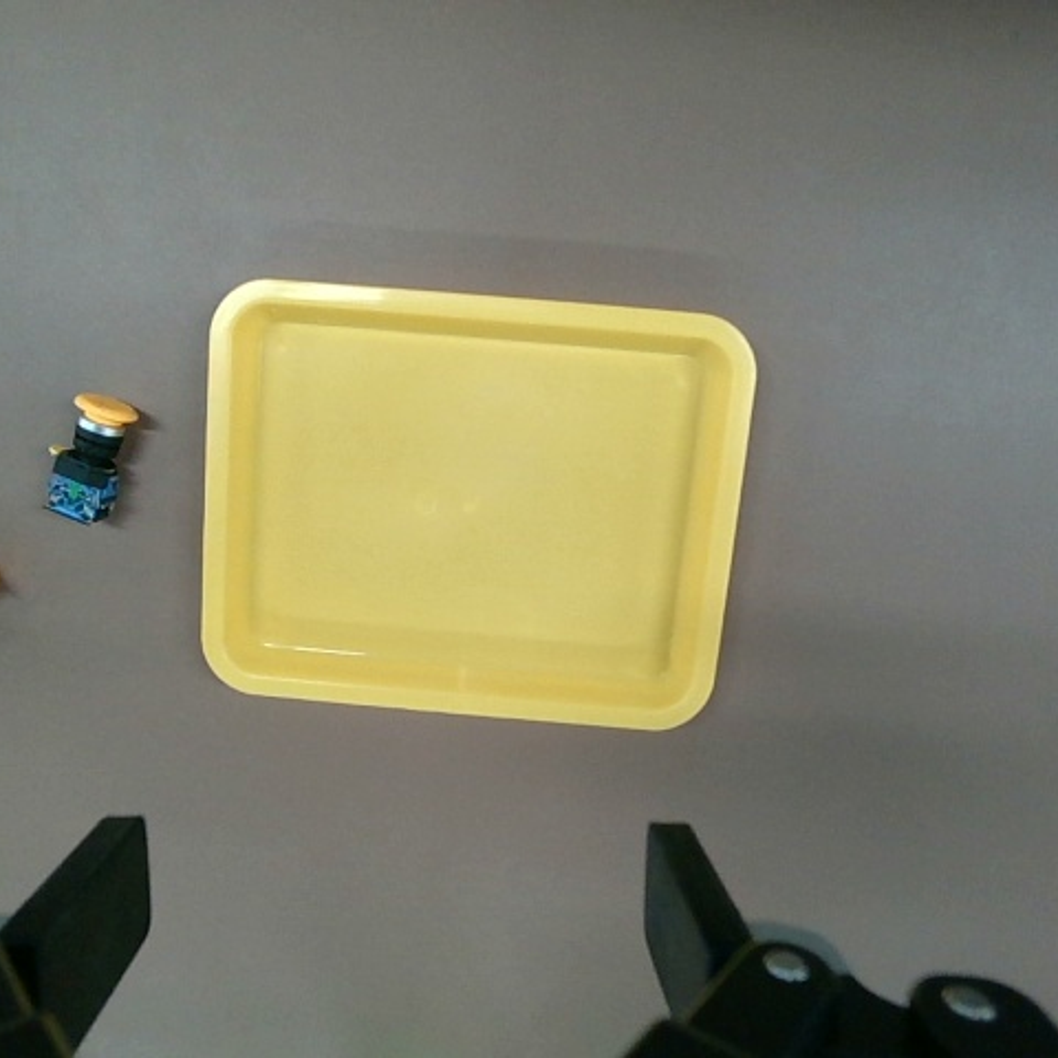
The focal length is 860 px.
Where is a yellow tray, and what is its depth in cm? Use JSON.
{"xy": [219, 483], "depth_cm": 53.7}
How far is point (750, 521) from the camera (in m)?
0.557
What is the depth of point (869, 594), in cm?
56.2
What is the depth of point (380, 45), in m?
0.517
